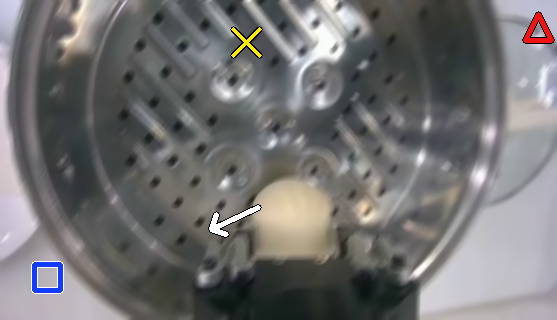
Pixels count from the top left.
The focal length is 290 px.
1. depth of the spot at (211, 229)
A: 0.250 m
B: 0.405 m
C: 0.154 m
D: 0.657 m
A: 0.250 m
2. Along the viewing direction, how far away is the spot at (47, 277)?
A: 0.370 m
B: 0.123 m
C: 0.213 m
A: 0.370 m
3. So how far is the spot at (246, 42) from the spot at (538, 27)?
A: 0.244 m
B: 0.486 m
B: 0.486 m
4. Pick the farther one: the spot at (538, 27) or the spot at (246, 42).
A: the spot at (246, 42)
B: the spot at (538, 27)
B: the spot at (538, 27)
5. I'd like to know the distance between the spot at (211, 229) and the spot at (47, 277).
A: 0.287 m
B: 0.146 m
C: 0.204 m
A: 0.287 m
